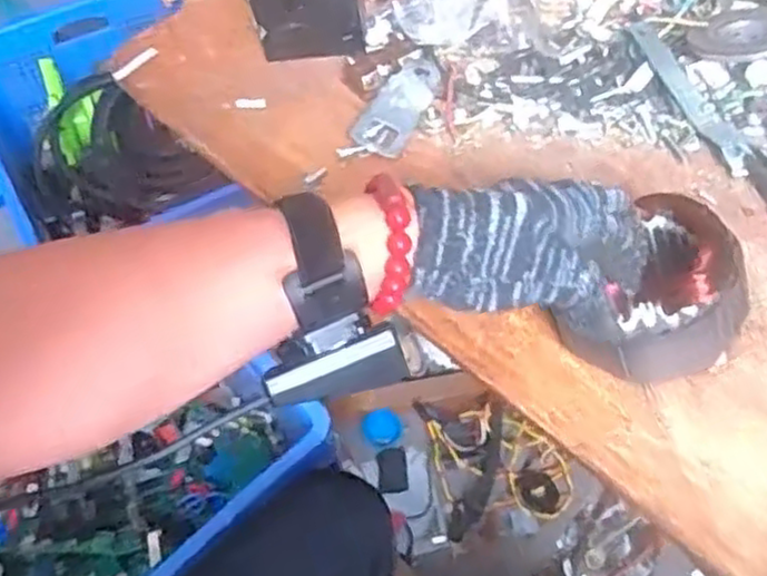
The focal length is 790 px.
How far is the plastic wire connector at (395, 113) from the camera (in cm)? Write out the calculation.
Opposite edges: (431, 60), (365, 153)
Actual span ≈ 8.8 cm
Apparent span = √((431 − 365)² + (153 − 60)²) = 114 px
Distance = focal length × actual span / apparent span = 790 × 8.8 / 114 = 61.0 cm
